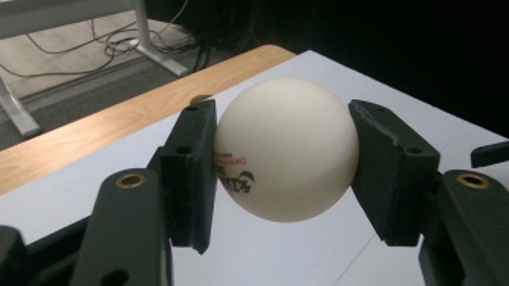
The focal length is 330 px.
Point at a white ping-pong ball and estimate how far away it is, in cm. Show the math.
Pixel: (285, 136)
Opposite edges: (286, 78), (286, 221)
Apparent span = 221 - 78 = 143 px
Physical span ≈ 4.5 cm
Depth = focal length · physical span / apparent span = 330 · 4.5 / 143 = 10.4 cm
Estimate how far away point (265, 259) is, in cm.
30.9
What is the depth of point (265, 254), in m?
0.312
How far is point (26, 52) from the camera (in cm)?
185.9
